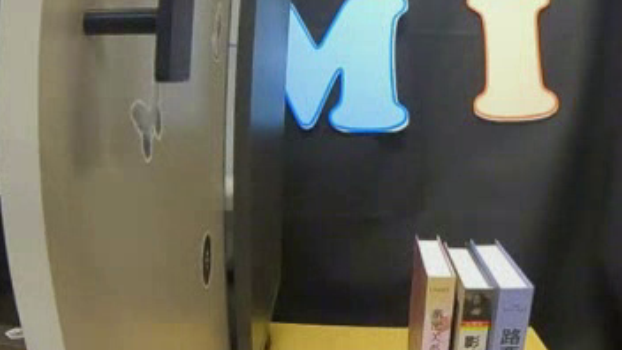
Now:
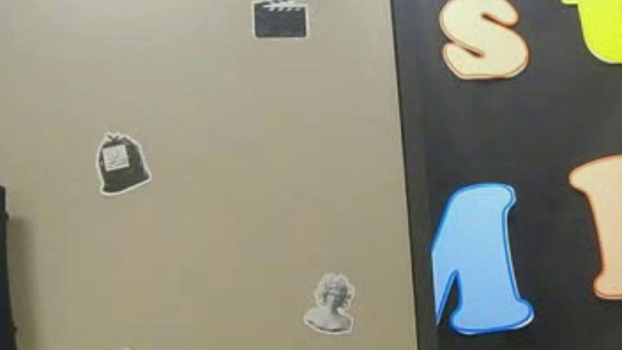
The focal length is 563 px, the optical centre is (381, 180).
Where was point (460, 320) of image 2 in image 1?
[337, 117]
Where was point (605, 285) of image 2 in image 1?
[484, 105]
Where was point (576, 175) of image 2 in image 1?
out of view
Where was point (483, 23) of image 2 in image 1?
out of view
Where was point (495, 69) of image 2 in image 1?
out of view
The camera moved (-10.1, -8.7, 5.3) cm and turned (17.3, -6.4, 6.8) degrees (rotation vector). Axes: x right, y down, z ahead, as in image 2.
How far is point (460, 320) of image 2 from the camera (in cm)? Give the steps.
In image 1: (337, 117)
Lens distortion: too large to triangulate
Depth by eye ≈ 92.6 cm
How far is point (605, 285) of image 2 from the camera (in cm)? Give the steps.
In image 1: (484, 105)
Lens distortion: too large to triangulate
Depth by eye ≈ 91.9 cm
